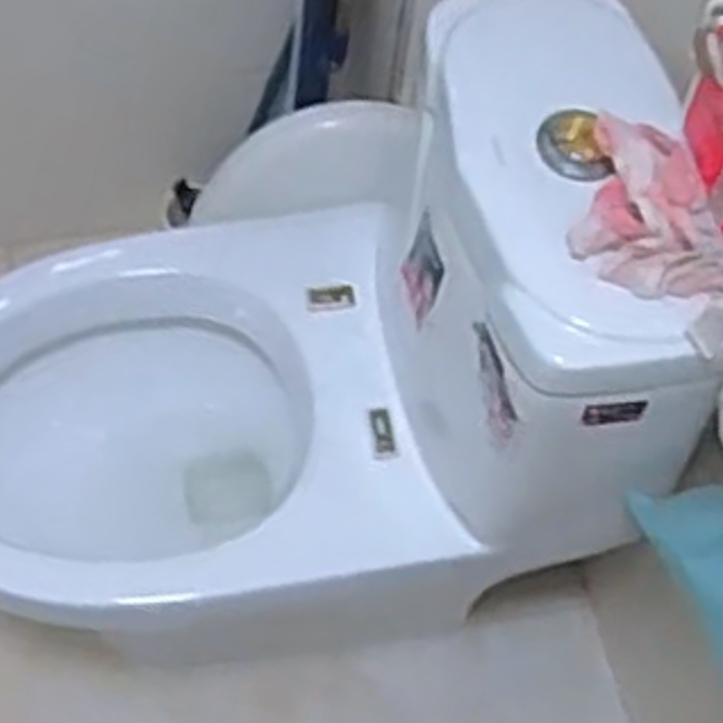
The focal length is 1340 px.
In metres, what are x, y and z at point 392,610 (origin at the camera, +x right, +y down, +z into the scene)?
(0.035, 0.285, 1.566)

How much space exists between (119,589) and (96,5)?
2.626 feet

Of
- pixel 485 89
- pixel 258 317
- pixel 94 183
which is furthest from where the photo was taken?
pixel 94 183

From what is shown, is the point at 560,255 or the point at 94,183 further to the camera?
the point at 94,183

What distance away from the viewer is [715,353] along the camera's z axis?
983mm

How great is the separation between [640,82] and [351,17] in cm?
45.3

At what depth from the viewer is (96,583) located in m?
1.24

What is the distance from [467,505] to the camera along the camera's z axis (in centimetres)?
125.2

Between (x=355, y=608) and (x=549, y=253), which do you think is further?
(x=355, y=608)

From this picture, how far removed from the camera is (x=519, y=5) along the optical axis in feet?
3.75

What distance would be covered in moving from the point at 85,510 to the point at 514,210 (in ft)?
2.08

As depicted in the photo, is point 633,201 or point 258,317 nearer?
point 633,201

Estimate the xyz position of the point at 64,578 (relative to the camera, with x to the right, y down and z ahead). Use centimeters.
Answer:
(-27.2, 19.9, 123.9)

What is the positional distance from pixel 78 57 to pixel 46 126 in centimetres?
11.0

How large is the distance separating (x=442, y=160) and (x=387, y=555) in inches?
14.42

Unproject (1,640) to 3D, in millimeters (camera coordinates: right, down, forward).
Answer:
(-392, 302, 1471)

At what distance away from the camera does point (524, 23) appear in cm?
113.3

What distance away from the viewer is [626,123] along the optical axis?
3.392 feet

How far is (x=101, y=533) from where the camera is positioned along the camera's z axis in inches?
56.35

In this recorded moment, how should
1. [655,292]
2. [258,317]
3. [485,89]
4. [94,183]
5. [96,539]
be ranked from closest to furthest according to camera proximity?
[655,292], [485,89], [258,317], [96,539], [94,183]

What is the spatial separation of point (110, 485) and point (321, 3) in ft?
1.83

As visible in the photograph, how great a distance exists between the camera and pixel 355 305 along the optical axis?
1.35 metres

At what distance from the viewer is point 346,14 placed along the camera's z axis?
1.47 metres
